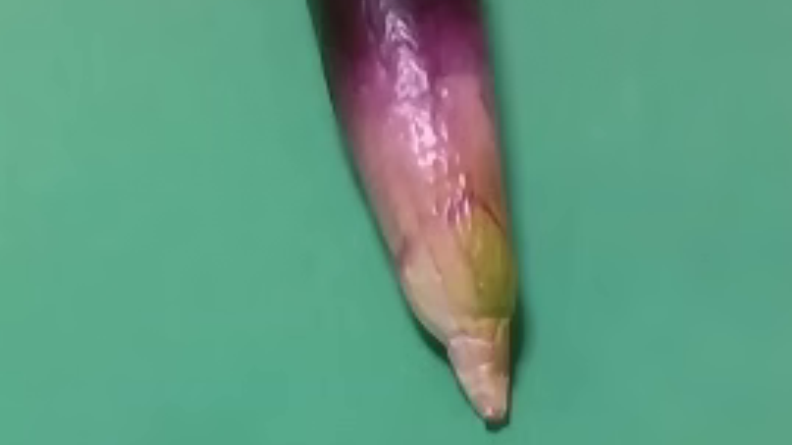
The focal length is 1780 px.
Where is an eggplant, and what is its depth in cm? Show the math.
Pixel: (410, 72)
Opposite edges: (340, 123), (495, 101)
Span in pixels = sqrt((495 - 340)**2 + (123 - 101)**2) = 157 px
Physical span ~ 3.7 cm
Depth = focal length * physical span / span in pixels = 1780 * 3.7 / 157 = 41.9 cm
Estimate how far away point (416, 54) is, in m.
0.412
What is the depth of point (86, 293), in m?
0.420
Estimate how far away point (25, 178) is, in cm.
43.6
